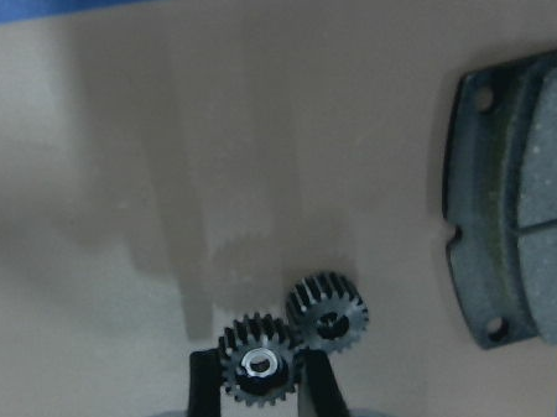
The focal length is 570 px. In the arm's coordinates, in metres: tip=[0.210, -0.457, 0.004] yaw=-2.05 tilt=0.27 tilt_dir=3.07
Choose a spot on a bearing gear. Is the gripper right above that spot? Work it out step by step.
Bearing gear: pixel (327, 308)
Going straight down, the gripper lands at: (258, 386)
Gap right in the picture ≈ 0.019 m
Gap up in the picture ≈ 0.022 m
Picture right, in the arm's axes = (cos(yaw), sin(yaw)) = (cos(-2.05), sin(-2.05)) = (-0.461, -0.887)
Picture up, in the arm's axes = (-sin(yaw), cos(yaw)) = (0.887, -0.461)
Move = gap right × picture right + gap up × picture up = 0.019 × (-0.461, -0.887) + 0.022 × (0.887, -0.461) = (0.011, -0.027) m
Target = tip + move = (0.210, -0.457) + (0.011, -0.027) = (0.221, -0.484) m
Distance to move = √(0.011² + (-0.027)²) = 0.029 m
Lined up (within 0.02 m)? 0.029 ≥ 0.02, so no
